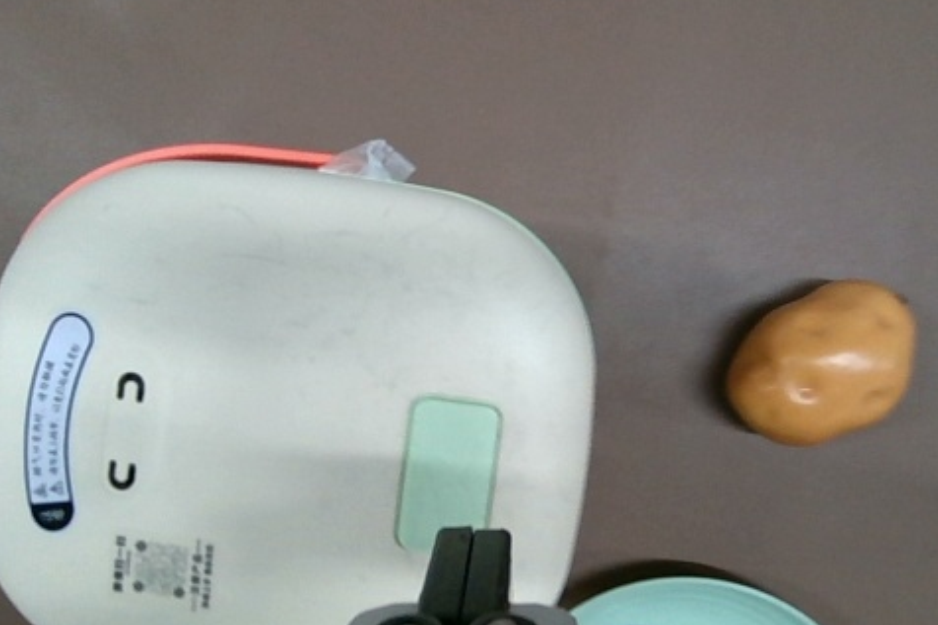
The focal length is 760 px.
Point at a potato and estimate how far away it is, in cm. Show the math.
Pixel: (820, 371)
Edge pixels: (735, 411), (913, 322)
Size in pixels = sqrt((913 - 735)**2 + (411 - 322)**2) = 199 px
Actual size ~ 9.0 cm
Depth = focal length * actual size / size in pixels = 760 * 9.0 / 199 = 34.4 cm
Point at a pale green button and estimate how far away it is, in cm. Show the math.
Pixel: (452, 436)
Edge pixels: (405, 471), (493, 482)
Size in pixels = sqrt((493 - 405)**2 + (482 - 471)**2) = 89 px
Actual size ~ 2.5 cm
Depth = focal length * actual size / size in pixels = 760 * 2.5 / 89 = 21.3 cm
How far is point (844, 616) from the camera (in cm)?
39.2
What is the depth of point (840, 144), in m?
0.39
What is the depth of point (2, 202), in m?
0.41
